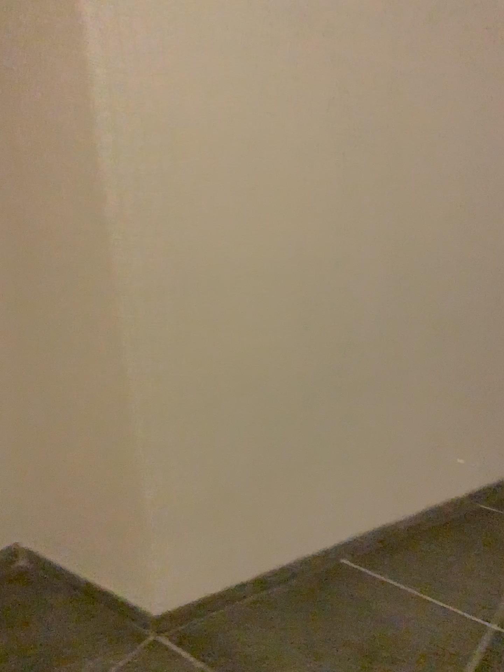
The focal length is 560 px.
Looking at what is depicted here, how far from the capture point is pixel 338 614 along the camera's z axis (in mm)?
1618

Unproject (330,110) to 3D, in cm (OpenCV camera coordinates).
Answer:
(21, -59, 150)

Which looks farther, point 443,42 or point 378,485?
point 378,485

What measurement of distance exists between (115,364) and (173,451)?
11.2 inches

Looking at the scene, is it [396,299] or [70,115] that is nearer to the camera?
[70,115]

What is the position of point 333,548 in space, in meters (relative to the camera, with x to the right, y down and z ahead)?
(0.27, 0.73, 1.86)

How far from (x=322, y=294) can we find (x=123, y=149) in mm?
675

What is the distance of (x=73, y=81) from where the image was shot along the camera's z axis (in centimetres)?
129

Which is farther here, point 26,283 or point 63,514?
point 63,514

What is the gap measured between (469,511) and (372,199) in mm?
1207

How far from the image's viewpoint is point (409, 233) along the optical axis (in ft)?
5.67

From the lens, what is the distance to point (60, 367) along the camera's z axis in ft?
5.11

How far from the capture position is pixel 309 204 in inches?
60.3

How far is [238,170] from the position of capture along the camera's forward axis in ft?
4.62

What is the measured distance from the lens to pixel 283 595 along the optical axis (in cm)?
170

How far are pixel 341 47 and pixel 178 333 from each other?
34.0 inches

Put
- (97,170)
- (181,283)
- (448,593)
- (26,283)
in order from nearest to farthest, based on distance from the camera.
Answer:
(97,170), (181,283), (26,283), (448,593)

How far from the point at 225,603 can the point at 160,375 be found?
0.75 meters

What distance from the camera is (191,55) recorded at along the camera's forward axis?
4.25ft

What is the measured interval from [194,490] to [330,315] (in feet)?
2.09

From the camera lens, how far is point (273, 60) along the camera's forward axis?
4.56ft

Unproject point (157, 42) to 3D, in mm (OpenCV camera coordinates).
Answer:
(-211, -647, 1262)

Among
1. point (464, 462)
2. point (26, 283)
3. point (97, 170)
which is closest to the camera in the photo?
point (97, 170)
